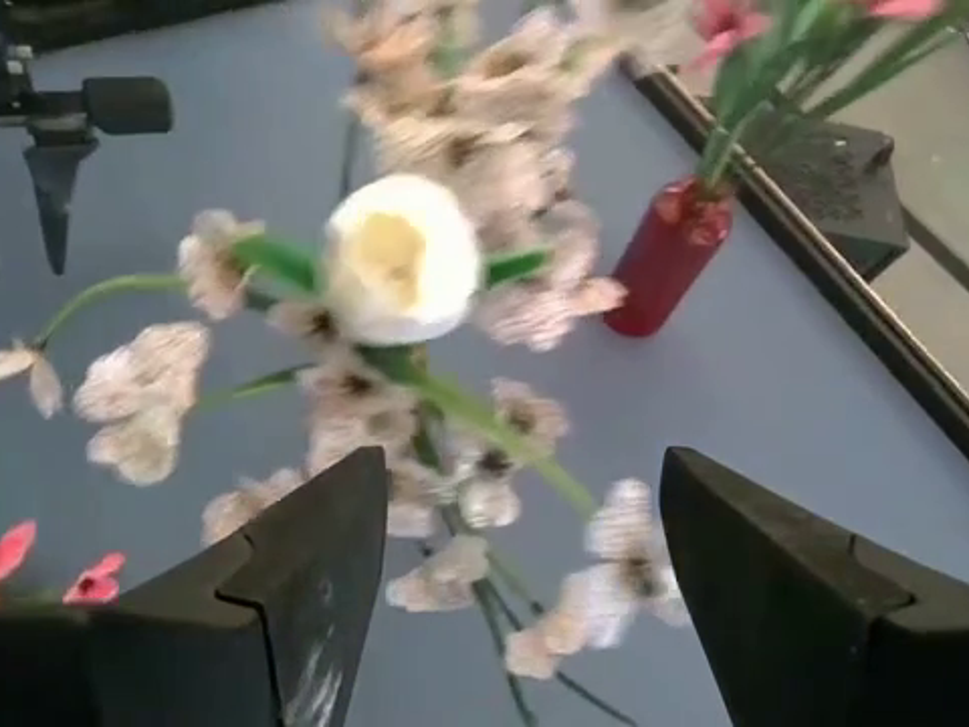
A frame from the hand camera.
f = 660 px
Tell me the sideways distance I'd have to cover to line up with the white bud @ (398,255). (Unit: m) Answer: 0.023 left
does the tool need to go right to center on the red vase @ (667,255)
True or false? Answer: True
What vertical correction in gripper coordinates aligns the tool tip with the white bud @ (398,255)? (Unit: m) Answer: 0.032 up
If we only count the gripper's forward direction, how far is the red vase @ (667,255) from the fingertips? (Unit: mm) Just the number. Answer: 316
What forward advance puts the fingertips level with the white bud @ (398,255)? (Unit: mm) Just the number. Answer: 29
